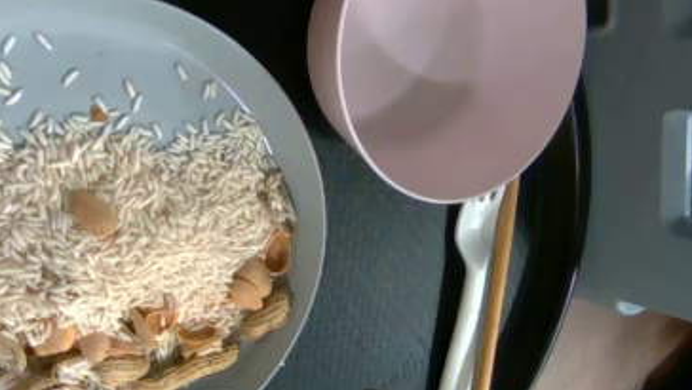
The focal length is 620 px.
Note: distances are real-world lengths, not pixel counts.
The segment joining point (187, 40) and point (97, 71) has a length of 0.033 metres.
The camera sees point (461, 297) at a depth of 0.328 metres.
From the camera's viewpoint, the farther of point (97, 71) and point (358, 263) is point (358, 263).
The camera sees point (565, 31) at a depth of 0.268 metres.
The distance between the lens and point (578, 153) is 0.332 metres.
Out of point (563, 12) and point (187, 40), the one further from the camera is point (563, 12).
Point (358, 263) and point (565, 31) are 0.137 metres apart.
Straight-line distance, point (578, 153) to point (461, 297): 0.098 metres.
